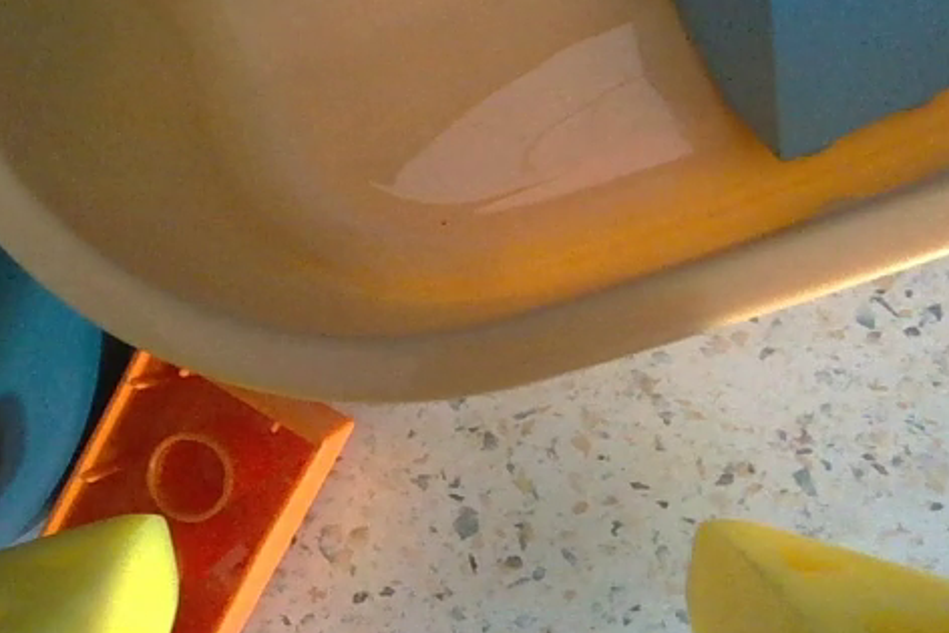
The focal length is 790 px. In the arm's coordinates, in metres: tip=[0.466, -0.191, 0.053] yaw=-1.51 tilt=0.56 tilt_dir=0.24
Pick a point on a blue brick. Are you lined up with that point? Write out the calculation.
Blue brick: pixel (841, 1)
Spot straight below the gripper: (455, 493)
Offset right in the image ≈ 0.050 m
Offset up in the image ≈ 0.068 m
Image right, in the arm's axes = (cos(yaw), sin(yaw)) = (cos(-1.51), sin(-1.51)) = (0.061, -0.998)
Image up, in the arm's axes = (-sin(yaw), cos(yaw)) = (0.998, 0.061)
Move = offset right · image right + offset up · image up = 0.050 · (0.061, -0.998) + 0.068 · (0.998, 0.061) = (0.071, -0.046) m
Goal = tip + move = (0.466, -0.191) + (0.071, -0.046) = (0.537, -0.237) m
Length of the move = √(0.071² + (-0.046)²) = 0.085 m
Lined up (within 0.02 m)? 0.085 ≥ 0.02, so no
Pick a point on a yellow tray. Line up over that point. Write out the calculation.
Yellow tray: pixel (425, 157)
Spot straight below the gripper: (455, 493)
Offset right in the image ≈ -0.005 m
Offset up in the image ≈ 0.055 m
Image right, in the arm's axes = (cos(yaw), sin(yaw)) = (cos(-1.51), sin(-1.51)) = (0.061, -0.998)
Image up, in the arm's axes = (-sin(yaw), cos(yaw)) = (0.998, 0.061)
Move = offset right · image right + offset up · image up = -0.005 · (0.061, -0.998) + 0.055 · (0.998, 0.061) = (0.055, 0.008) m
Goal = tip + move = (0.466, -0.191) + (0.055, 0.008) = (0.521, -0.183) m
Length of the move = √(0.055² + 0.008²) = 0.056 m
Lined up already (within 0.02 m)? 0.056 ≥ 0.02, so no
